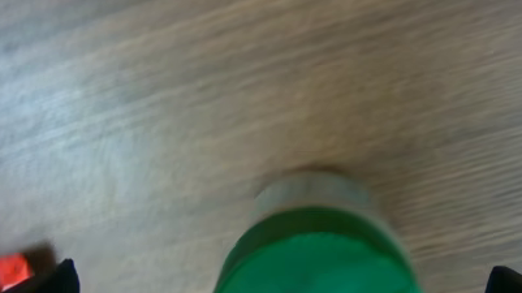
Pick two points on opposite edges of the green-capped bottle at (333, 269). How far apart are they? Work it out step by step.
Actual size ≈ 5.2 cm
Edge pixels: (223, 269), (410, 269)
Size in pixels = 410 − 223 = 187 px
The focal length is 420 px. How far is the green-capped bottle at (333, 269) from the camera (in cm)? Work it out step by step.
Depth = focal length × actual size / size in pixels = 420 × 5.2 / 187 = 11.7 cm
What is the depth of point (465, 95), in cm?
19.3
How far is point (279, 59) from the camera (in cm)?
19.7
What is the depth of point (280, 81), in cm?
19.8
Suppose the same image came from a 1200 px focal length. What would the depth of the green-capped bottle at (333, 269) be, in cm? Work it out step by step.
Depth = focal length × actual size / size in pixels = 1200 × 5.2 / 187 = 33.4 cm
